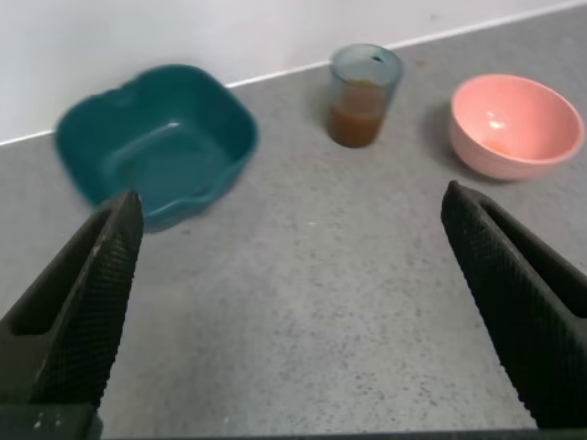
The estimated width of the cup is 7.4 cm.
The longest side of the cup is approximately 12.5 cm.
